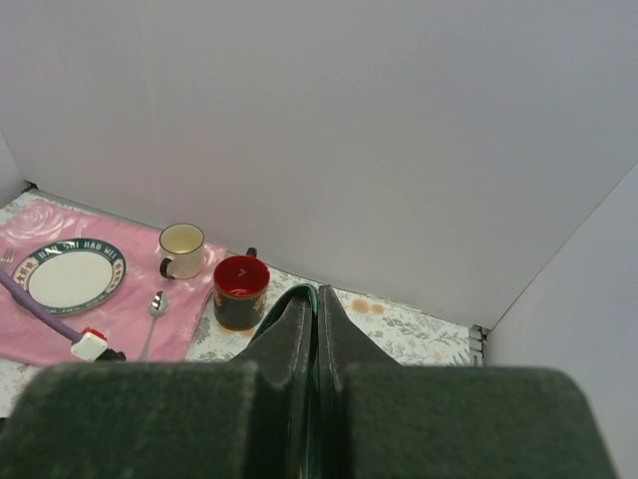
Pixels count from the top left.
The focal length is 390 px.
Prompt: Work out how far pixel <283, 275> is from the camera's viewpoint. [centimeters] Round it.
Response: That's 91 cm.

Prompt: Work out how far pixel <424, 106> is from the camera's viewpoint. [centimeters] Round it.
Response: That's 62 cm.

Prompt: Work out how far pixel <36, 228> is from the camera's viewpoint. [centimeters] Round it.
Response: That's 85 cm.

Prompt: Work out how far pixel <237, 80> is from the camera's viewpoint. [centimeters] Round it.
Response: That's 67 cm.

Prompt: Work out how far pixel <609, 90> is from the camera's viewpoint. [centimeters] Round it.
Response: That's 54 cm.

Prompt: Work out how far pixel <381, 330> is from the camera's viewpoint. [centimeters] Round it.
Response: That's 84 cm.

